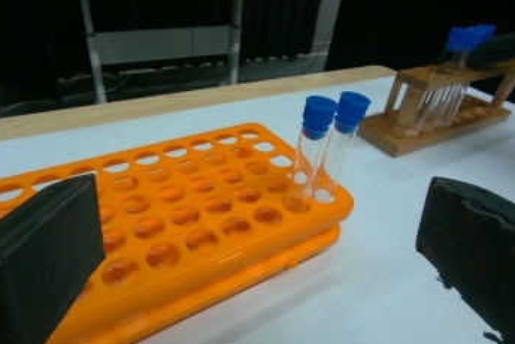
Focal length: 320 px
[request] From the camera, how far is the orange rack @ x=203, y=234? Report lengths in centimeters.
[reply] 18.5 cm, roughly.
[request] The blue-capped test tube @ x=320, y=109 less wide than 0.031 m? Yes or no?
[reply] Yes.
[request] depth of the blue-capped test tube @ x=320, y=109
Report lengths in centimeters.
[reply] Looks like 16.3 cm.
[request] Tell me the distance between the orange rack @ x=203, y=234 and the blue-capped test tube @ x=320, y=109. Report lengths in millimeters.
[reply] They're about 92 mm apart.
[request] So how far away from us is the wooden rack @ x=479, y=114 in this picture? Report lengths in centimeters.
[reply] The depth is 43.1 cm.
